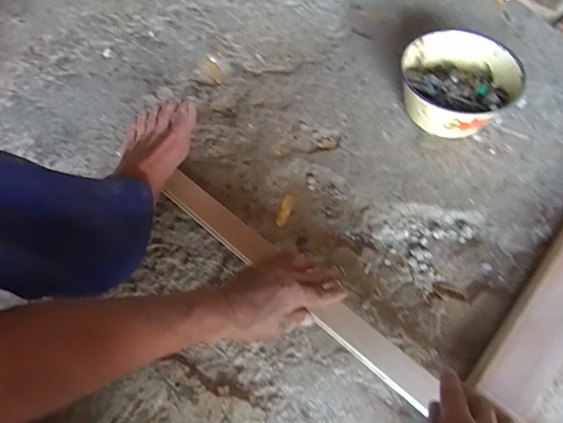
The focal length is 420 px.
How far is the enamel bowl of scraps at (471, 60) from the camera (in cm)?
68.5
